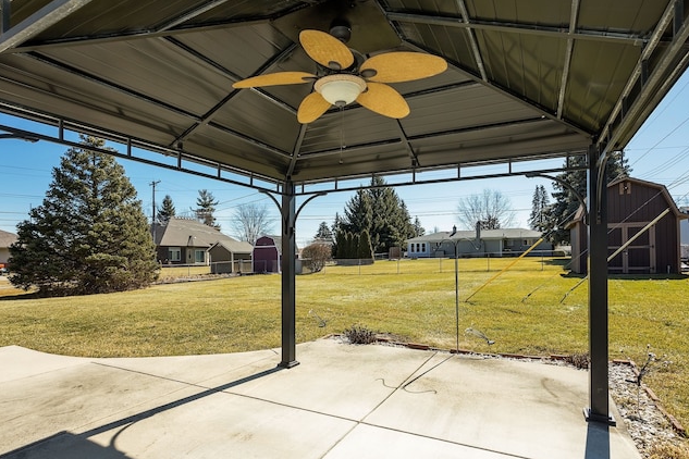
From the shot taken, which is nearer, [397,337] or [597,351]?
[597,351]

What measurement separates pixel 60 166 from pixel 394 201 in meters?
28.2

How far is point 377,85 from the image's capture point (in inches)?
90.5

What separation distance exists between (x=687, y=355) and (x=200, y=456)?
6.26 m

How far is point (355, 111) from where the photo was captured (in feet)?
12.3

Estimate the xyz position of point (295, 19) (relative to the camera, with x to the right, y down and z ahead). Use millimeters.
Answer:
(-296, -1273, 2258)

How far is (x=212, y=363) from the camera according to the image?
16.5 feet

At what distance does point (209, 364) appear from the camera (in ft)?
16.3

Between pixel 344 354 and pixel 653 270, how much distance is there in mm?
14812

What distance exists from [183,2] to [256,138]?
224cm

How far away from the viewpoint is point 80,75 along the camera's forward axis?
255 cm

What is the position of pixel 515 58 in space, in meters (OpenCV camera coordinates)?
(1.14, -1.14, 2.49)

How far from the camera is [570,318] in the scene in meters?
7.60

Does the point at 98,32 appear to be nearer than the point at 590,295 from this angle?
Yes

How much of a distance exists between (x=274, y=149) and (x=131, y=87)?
6.00 feet

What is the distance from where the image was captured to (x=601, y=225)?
3.28 metres

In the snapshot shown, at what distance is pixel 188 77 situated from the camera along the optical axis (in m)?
2.89

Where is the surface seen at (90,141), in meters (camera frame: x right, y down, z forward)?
(-9.54, -3.29, 14.06)

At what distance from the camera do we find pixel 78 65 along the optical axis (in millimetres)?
2477

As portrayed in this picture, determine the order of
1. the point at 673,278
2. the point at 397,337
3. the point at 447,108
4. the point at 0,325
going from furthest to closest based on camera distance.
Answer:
1. the point at 673,278
2. the point at 0,325
3. the point at 397,337
4. the point at 447,108

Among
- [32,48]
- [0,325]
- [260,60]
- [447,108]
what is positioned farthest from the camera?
[0,325]

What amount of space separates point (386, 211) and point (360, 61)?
3348cm
